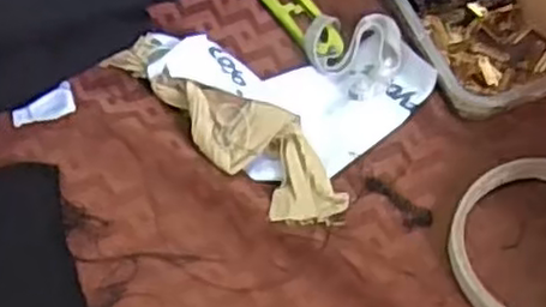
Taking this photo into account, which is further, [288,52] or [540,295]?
[288,52]

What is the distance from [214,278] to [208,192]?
4.0cm

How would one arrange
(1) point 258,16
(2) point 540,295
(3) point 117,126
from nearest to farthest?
(2) point 540,295 < (3) point 117,126 < (1) point 258,16

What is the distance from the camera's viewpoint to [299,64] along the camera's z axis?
41.9 centimetres

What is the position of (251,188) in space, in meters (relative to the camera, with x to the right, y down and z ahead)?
(-0.010, 0.016, 0.379)

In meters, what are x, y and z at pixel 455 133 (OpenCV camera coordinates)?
(0.090, -0.010, 0.404)

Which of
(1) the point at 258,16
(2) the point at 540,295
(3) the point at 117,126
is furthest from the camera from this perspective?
(1) the point at 258,16

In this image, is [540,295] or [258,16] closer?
[540,295]

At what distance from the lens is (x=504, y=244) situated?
0.372 meters

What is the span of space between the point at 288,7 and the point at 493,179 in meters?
0.139

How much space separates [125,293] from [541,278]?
0.599ft

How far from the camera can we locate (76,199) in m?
0.380

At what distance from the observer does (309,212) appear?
1.204 feet

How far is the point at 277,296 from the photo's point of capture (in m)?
0.362

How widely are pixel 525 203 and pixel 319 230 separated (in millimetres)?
101

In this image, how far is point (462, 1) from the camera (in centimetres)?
43.2

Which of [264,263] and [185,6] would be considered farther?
[185,6]

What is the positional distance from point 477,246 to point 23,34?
0.224m

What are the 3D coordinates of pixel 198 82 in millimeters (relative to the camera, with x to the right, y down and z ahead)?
(-35, -33, 388)

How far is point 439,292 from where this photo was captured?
1.174ft

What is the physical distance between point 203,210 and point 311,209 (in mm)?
50

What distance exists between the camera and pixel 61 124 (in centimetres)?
40.1

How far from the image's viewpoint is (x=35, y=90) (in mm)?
384
